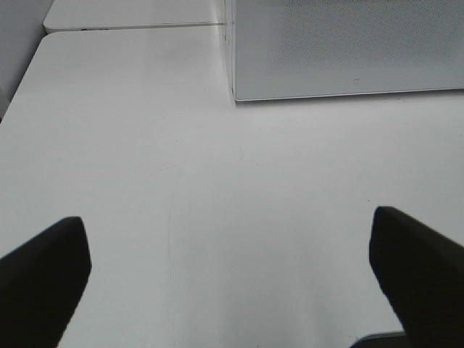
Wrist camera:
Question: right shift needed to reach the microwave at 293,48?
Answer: yep

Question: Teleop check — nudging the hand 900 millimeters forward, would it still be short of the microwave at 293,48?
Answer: nope

